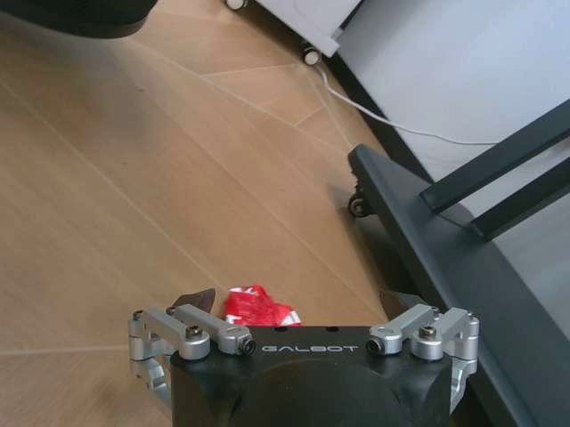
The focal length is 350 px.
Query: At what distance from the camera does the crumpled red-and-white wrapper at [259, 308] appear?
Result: approximately 27.6 cm
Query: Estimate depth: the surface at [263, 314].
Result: approximately 27.3 cm
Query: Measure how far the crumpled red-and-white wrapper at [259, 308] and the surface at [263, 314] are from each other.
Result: approximately 0.6 cm
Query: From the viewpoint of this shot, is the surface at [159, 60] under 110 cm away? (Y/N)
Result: Y
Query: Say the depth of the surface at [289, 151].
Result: approximately 55.4 cm
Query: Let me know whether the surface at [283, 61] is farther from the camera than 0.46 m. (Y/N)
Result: Y
